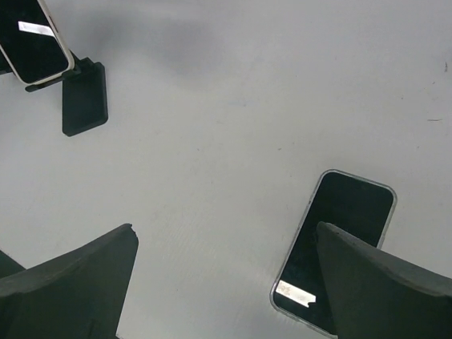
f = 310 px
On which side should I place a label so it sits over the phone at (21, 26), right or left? left
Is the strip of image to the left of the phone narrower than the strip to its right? yes
